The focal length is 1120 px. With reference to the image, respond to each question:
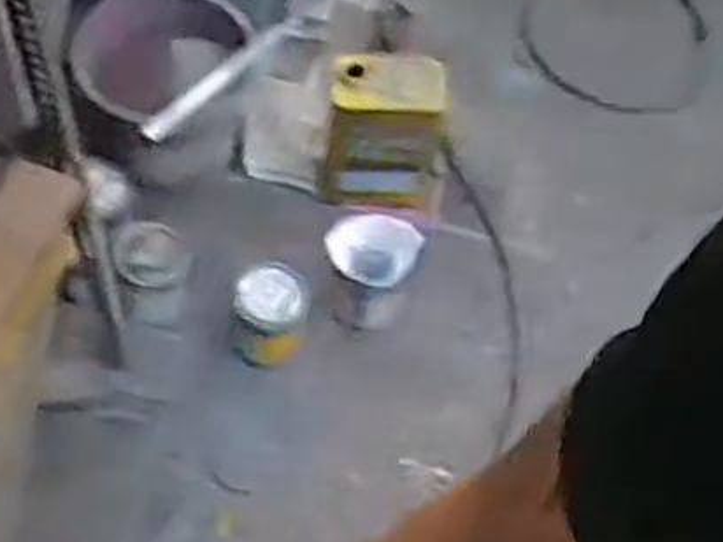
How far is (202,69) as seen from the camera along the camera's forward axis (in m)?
1.75

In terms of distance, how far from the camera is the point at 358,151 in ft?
5.17

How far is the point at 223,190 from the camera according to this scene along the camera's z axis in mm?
1689

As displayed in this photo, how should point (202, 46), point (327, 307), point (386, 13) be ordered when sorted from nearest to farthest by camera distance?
1. point (327, 307)
2. point (202, 46)
3. point (386, 13)

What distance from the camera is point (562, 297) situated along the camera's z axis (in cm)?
168.0

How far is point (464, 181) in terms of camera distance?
164.0 cm

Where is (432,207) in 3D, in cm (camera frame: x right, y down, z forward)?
(10.3, -9.2, 162.8)

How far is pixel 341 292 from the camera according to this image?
58.82 inches

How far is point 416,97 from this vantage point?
1.54m

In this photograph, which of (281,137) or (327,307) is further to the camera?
(281,137)

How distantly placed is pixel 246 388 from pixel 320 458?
0.14 meters

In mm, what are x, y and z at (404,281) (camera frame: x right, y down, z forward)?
(58, 14, 1515)

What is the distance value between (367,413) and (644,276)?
50.9 centimetres

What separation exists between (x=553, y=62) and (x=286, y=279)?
0.60 meters

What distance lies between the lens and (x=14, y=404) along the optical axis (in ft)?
4.21

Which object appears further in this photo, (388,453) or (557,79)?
(557,79)

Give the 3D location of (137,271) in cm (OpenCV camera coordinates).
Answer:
(-30.9, 0.0, 152.7)

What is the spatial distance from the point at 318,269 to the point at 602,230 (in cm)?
49.2

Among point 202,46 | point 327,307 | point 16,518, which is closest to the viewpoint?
point 16,518

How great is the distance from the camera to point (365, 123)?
1554mm

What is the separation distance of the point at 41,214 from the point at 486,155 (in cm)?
75.5

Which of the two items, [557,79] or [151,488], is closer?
[151,488]

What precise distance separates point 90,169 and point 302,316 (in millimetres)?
370
